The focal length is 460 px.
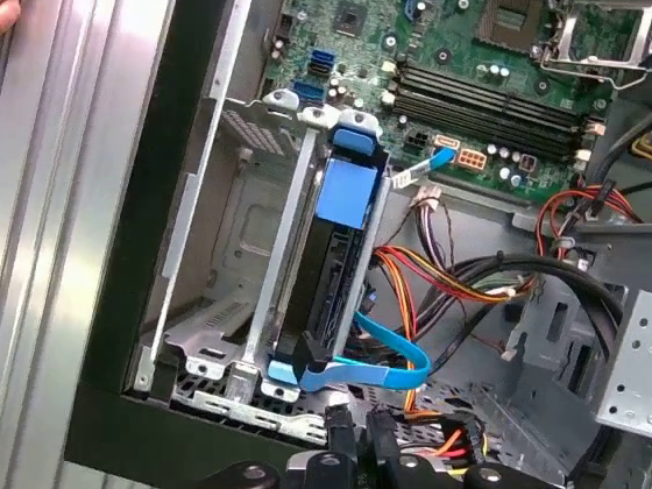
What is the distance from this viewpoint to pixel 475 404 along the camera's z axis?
0.33 m

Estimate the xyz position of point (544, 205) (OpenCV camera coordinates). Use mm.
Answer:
(156, -28, 330)

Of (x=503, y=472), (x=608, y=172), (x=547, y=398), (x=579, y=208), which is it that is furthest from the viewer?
(x=608, y=172)

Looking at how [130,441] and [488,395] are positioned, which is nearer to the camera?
[130,441]

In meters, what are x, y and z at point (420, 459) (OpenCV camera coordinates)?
(0.024, 0.053, 0.112)

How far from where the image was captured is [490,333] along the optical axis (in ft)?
1.20

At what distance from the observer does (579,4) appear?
335 mm

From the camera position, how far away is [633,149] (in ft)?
1.03

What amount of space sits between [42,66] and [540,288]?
40.7 cm

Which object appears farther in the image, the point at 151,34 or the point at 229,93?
the point at 151,34

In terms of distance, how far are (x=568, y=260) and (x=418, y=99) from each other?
15.5 centimetres

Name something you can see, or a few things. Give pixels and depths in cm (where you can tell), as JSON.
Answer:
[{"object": "disk", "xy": [339, 226], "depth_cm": 20.9}, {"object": "metal cage", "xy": [233, 269], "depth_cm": 36.4}, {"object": "flat blue data cable", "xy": [385, 371]}]

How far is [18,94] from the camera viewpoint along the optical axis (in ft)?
1.19

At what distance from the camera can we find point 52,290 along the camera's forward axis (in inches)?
14.55

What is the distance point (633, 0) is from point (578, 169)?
4.64 inches

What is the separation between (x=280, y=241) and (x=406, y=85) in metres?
0.19

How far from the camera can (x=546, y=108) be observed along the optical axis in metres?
0.34

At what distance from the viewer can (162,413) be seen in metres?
0.19
